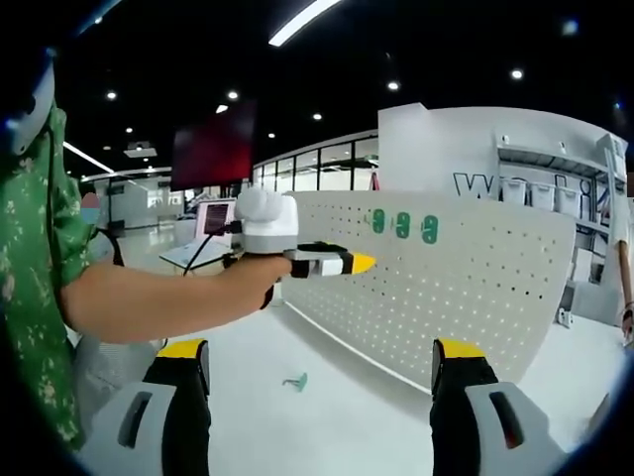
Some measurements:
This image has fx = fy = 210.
- Tell me the distance between the camera and the spot at (x=303, y=153). No need to be exact.
- 5.0 meters
- Tell me the distance between the camera and the spot at (x=153, y=162). No need to be exact.
- 4.1 meters
- Tell me the distance between the camera and the spot at (x=438, y=156). No need to be exact.
- 2.2 meters
- Tell me the distance between the camera and the spot at (x=261, y=235). No need to be exact.
- 0.2 meters
